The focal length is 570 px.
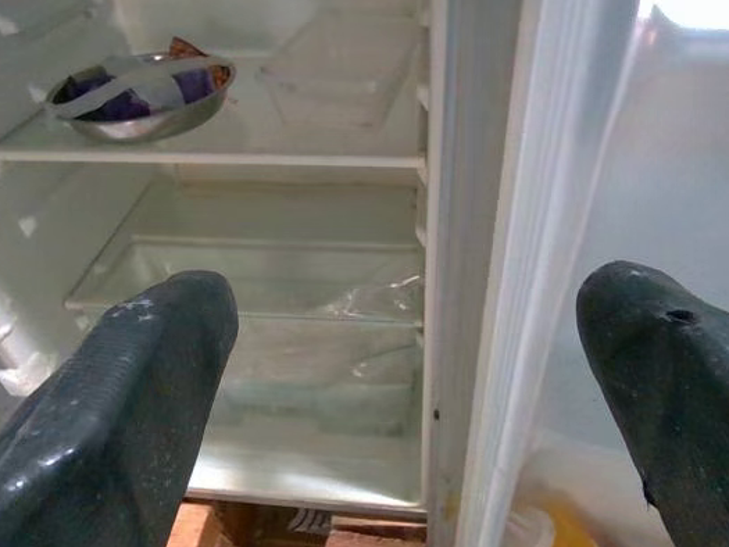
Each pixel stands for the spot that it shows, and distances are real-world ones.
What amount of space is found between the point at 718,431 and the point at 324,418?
0.631 meters

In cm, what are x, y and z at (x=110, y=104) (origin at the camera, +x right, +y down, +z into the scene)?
(-20.9, -13.9, 46.4)

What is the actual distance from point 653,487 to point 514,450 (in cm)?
22.6

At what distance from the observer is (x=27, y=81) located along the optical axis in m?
0.496

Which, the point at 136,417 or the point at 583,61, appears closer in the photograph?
the point at 136,417

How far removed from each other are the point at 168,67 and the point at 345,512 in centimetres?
50.2

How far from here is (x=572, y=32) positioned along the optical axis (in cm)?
15.6

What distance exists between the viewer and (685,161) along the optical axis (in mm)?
204

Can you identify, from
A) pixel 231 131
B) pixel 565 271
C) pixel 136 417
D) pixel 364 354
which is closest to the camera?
pixel 136 417

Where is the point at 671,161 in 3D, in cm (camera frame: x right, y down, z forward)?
(11.4, -4.1, 20.5)

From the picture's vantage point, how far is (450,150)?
0.291m

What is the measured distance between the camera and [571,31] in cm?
15.6

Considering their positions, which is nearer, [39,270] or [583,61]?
[583,61]

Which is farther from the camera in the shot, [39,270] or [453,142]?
[39,270]

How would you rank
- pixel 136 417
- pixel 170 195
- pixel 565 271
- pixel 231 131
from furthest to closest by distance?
1. pixel 170 195
2. pixel 231 131
3. pixel 565 271
4. pixel 136 417

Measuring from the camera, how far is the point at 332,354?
1.929 ft

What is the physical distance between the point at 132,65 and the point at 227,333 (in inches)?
19.59

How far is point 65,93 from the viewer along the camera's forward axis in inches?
19.47

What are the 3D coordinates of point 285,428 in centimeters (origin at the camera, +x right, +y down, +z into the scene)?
(-9.4, 18.5, 67.5)

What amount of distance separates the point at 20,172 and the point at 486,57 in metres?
0.434

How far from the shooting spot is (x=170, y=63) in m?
0.508

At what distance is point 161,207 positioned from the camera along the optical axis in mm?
715

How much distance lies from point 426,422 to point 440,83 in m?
0.285
